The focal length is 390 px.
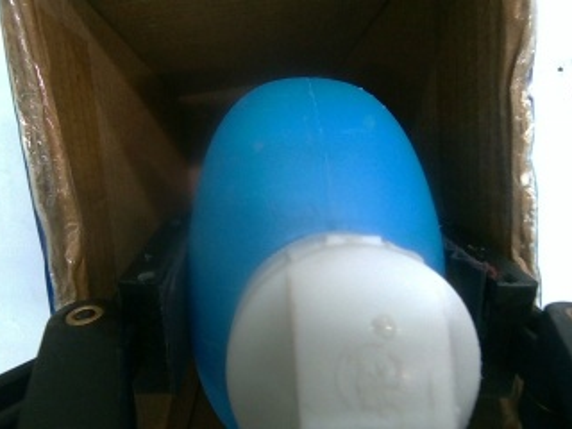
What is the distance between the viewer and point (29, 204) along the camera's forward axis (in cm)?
23.4

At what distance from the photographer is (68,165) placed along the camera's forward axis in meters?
0.078

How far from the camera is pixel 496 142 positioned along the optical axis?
8.5 cm

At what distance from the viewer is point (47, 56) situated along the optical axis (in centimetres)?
7.5

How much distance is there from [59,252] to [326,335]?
0.056 m

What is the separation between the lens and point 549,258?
0.258 m

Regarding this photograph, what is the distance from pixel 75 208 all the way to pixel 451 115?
0.299 feet

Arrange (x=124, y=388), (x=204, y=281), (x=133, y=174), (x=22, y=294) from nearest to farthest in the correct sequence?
1. (x=124, y=388)
2. (x=204, y=281)
3. (x=133, y=174)
4. (x=22, y=294)

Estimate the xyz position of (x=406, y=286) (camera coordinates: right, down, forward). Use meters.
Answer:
(0.017, 0.010, 0.056)

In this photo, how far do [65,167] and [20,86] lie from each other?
1.6 centimetres

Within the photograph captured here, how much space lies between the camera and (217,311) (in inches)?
2.90

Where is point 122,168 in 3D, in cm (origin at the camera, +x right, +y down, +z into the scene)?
(-4.8, -1.3, 11.2)

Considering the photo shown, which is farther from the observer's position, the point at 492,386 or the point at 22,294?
the point at 22,294

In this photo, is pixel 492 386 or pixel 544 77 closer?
pixel 492 386

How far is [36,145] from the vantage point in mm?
71

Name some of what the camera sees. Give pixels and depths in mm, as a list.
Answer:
- blue bottle (311, 222): 68 mm
- white cap (351, 336): 53 mm

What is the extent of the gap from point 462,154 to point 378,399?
6.2 centimetres

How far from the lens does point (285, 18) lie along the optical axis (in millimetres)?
137
